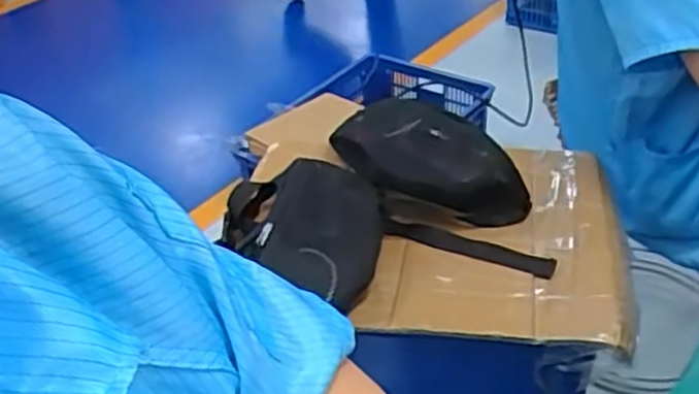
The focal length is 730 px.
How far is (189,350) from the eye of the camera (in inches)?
11.51

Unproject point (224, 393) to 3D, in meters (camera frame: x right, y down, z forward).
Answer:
(-0.052, 0.081, 0.305)

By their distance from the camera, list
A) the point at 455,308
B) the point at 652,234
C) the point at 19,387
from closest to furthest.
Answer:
the point at 19,387
the point at 455,308
the point at 652,234

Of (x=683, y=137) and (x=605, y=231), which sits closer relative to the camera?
(x=605, y=231)

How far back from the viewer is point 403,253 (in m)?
0.835

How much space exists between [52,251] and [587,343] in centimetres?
58.1

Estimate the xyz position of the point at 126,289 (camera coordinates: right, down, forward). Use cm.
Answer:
(-8.2, 3.4, 27.0)

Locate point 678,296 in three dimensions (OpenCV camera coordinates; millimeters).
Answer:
(684, 207, 1526)

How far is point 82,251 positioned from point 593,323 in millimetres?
578

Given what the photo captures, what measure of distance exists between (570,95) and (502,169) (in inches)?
10.36

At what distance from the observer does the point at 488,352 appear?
2.432 ft

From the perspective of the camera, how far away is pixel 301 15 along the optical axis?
2.868m

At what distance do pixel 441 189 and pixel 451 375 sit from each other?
0.706 ft

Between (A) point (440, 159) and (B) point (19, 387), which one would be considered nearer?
(B) point (19, 387)

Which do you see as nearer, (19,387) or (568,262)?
(19,387)

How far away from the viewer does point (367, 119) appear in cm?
99.6

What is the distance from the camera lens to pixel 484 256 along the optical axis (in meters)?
0.817

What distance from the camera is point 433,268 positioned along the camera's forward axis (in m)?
0.802

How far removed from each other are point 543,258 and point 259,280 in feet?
1.562

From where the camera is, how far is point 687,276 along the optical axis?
5.028ft

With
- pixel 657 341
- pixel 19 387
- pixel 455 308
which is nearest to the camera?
pixel 19 387

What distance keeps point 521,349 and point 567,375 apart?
3.69 inches

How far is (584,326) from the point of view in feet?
2.350
